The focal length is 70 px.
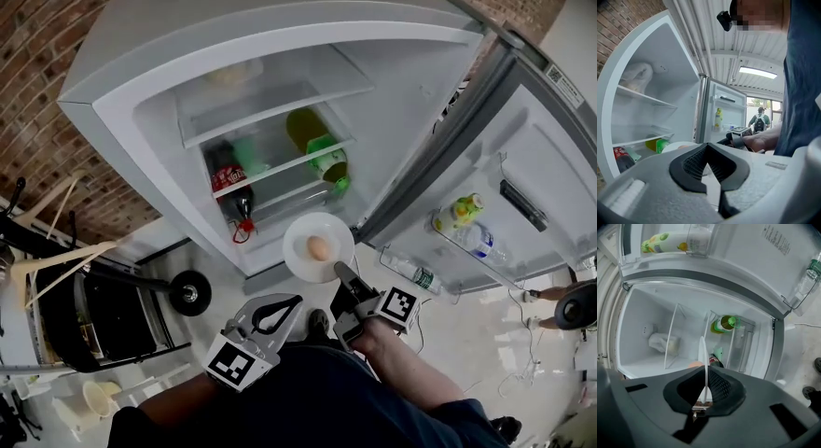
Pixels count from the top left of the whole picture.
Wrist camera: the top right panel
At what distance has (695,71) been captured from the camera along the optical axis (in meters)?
0.384

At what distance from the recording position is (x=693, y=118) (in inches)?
17.91

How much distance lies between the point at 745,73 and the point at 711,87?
2.452 metres

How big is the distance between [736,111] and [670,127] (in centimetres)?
57.4

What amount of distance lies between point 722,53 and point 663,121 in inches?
75.68

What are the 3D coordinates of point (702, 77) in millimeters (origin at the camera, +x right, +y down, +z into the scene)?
(-54, -273, 487)

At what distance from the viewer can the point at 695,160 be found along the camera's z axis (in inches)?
2.91

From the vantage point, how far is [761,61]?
117.1cm

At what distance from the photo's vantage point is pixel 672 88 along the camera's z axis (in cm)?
50.8

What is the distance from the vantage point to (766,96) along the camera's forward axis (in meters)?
2.903

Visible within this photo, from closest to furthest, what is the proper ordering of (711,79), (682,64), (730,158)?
(730,158), (682,64), (711,79)

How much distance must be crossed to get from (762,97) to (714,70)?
2927mm

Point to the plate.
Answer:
(672, 146)

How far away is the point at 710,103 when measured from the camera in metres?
0.462

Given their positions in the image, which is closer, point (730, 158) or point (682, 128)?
point (730, 158)

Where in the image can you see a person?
(759, 123)

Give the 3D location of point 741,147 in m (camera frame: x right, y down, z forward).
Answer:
(0.090, 0.099, 0.158)

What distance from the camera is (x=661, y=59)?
0.248 m

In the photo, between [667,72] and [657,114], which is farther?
[657,114]
